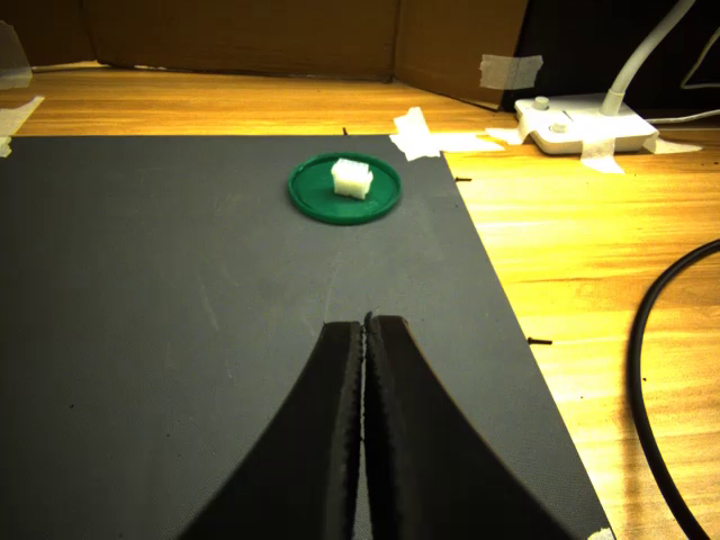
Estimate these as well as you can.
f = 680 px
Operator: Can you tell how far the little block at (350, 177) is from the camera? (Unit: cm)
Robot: 53.5cm
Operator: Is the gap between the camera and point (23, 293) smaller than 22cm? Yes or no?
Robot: no
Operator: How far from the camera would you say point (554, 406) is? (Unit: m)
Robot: 0.381m
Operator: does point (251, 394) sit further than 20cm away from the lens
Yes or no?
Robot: yes
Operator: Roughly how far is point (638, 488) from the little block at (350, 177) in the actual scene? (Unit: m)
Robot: 0.300m
